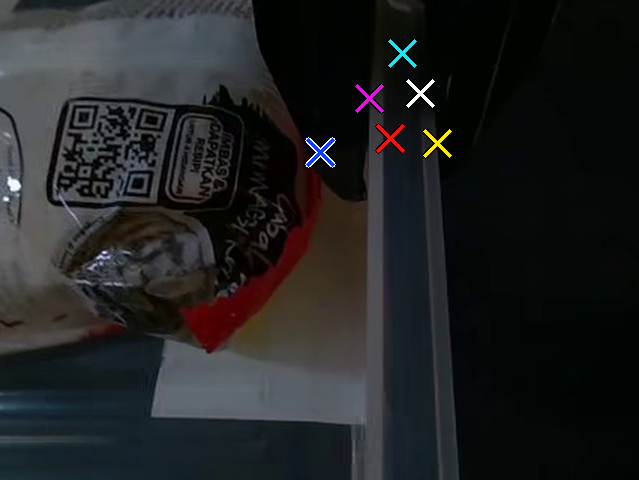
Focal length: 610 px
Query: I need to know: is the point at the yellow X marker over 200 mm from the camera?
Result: No.
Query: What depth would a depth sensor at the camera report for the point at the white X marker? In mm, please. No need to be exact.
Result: 82
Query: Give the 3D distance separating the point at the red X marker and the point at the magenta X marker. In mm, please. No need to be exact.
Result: 7
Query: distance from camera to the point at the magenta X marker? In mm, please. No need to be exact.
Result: 82
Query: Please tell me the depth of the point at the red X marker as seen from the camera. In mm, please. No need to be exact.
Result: 81
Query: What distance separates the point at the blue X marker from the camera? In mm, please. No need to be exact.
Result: 88
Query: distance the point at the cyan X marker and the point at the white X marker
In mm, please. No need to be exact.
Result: 6
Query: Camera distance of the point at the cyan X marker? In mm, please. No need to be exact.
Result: 79
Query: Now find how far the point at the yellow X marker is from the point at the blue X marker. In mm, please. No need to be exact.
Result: 17
